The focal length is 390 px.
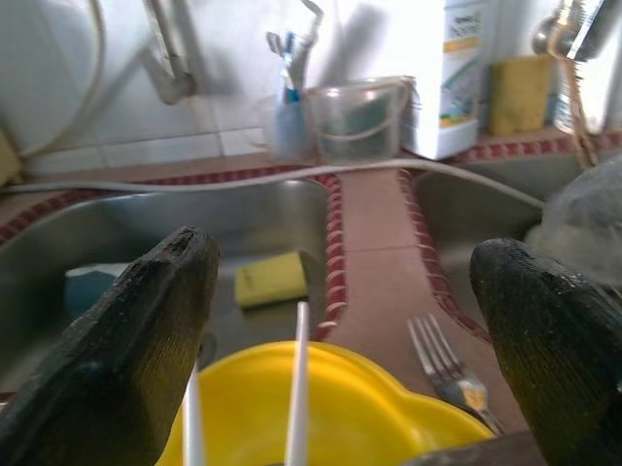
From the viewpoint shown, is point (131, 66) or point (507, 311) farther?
point (131, 66)

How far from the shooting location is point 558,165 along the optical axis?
474 mm

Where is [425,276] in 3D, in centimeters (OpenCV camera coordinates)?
(8.6, 3.7, 29.5)

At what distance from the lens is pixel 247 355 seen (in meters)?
0.17

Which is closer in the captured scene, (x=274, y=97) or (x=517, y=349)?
(x=517, y=349)

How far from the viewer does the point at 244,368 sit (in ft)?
0.57

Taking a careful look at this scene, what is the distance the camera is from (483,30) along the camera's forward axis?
415mm

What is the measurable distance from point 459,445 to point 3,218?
57.5 cm

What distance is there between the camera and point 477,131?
523 mm

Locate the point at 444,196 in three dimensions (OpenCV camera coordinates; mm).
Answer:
(166, -38, 486)

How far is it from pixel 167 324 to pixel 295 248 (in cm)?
48.1

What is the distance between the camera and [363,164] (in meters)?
0.46

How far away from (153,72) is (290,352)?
0.41m

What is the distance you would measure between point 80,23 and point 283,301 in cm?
44.6

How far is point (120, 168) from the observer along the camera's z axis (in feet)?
1.96

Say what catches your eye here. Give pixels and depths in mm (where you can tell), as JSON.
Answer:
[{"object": "fork", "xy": [449, 373], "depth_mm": 217}, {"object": "bowl", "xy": [321, 418]}]

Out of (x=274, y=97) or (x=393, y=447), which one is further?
(x=274, y=97)

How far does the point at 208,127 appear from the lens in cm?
56.6
